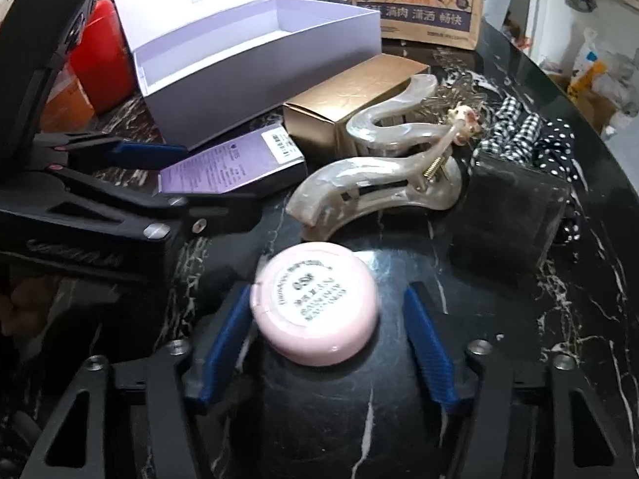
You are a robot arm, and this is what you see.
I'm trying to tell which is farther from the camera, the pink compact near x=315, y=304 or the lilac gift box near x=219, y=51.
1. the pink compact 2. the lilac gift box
2. the lilac gift box
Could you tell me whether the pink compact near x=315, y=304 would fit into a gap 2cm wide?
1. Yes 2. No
2. No
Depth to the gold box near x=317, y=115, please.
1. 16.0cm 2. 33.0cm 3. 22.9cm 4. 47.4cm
1. 16.0cm
